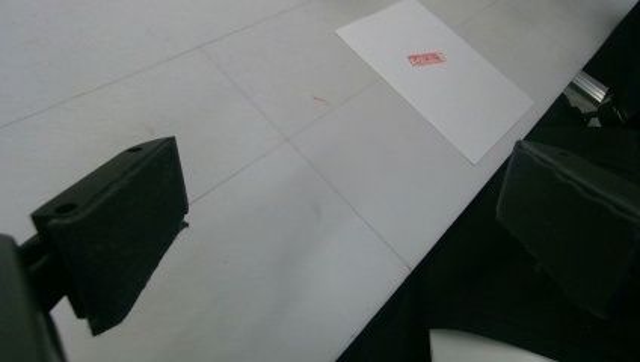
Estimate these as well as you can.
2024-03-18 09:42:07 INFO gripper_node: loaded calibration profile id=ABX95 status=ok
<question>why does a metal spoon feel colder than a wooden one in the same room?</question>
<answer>Metal conducts heat away from your hand faster than wood does.</answer>
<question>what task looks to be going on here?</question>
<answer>Possibly stamping or handling paper, since there's a sheet with a red stamp mark, but the exact task isn't clear.</answer>
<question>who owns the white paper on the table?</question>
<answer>can't tell from the photo</answer>
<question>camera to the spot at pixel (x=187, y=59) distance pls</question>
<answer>Approximately 21.5 cm</answer>
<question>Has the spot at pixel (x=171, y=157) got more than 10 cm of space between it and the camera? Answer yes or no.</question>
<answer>No</answer>
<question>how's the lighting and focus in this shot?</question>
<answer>It's fairly dim and a bit soft, but the main things are still visible.</answer>
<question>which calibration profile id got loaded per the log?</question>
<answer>ABX95</answer>
